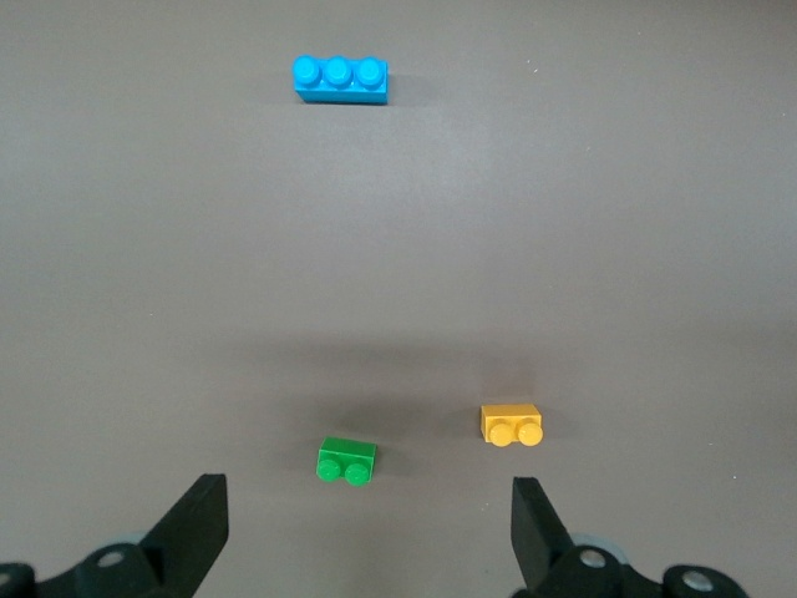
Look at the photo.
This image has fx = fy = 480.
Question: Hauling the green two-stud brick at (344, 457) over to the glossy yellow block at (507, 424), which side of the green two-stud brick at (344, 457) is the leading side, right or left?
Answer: Right

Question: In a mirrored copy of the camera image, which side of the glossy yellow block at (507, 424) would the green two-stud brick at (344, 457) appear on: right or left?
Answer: Right

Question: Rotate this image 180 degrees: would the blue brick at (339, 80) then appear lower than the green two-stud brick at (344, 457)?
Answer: Yes

